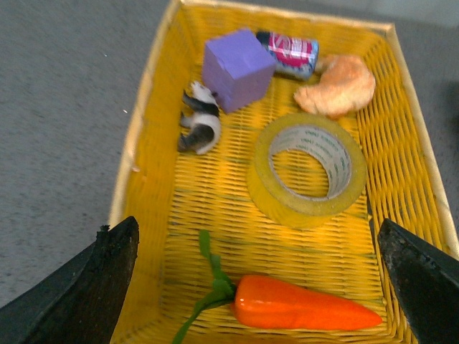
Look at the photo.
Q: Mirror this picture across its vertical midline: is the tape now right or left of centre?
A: left
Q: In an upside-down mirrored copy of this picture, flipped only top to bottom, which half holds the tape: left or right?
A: right
